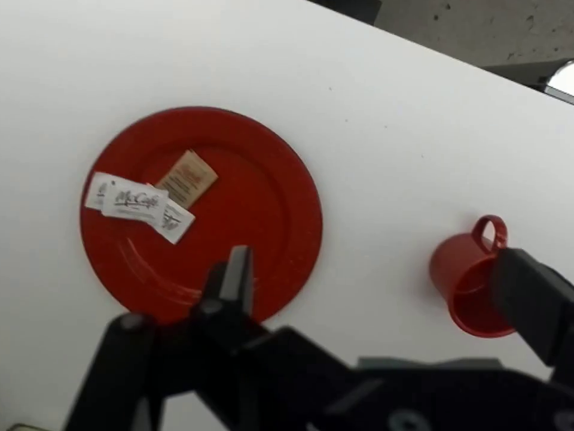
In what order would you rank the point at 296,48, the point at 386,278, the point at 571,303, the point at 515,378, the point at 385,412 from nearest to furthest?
1. the point at 385,412
2. the point at 515,378
3. the point at 571,303
4. the point at 296,48
5. the point at 386,278

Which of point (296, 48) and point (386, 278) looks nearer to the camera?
point (296, 48)

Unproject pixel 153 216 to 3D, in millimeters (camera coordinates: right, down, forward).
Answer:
(-144, 1, 473)

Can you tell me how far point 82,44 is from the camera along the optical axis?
1.444ft

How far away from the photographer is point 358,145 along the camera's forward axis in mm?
467

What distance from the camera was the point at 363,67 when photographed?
1.465 feet

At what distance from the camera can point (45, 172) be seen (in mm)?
476

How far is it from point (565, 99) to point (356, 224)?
0.294 meters

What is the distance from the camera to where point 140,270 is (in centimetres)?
50.0

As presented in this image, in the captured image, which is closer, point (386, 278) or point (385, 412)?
point (385, 412)

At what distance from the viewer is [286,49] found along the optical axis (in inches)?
17.39

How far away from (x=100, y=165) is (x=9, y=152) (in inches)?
4.09

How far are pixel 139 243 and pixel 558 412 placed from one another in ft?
1.538

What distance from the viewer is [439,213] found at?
0.488m

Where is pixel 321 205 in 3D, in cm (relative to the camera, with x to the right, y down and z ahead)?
(3.8, -1.1, 48.5)

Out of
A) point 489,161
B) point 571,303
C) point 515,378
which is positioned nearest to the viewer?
point 515,378

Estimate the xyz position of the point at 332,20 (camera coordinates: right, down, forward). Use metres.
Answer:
(0.045, -0.193, 0.435)

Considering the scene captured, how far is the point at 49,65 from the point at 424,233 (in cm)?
43.5

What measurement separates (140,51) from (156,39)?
0.067 ft

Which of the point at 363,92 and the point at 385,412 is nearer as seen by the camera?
the point at 385,412

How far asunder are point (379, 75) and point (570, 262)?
0.310 meters

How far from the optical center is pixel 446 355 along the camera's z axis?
54.1 cm

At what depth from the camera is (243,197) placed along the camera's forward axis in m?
0.479
